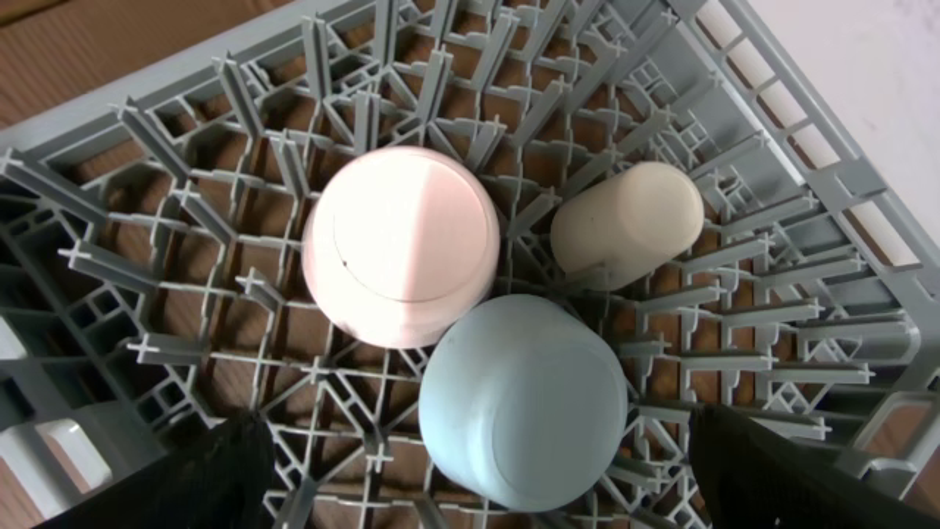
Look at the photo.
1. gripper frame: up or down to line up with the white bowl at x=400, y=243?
down
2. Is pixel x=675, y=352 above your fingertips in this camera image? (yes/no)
Yes.
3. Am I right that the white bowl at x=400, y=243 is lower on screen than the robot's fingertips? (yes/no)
No.
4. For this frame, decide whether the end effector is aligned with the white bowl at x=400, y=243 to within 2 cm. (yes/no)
No.
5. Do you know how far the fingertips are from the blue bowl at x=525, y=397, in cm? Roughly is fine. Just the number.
15
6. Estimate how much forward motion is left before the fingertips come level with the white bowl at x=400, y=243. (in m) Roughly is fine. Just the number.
0.16
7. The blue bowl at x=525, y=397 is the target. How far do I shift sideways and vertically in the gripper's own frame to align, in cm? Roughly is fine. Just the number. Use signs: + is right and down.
(3, 9)
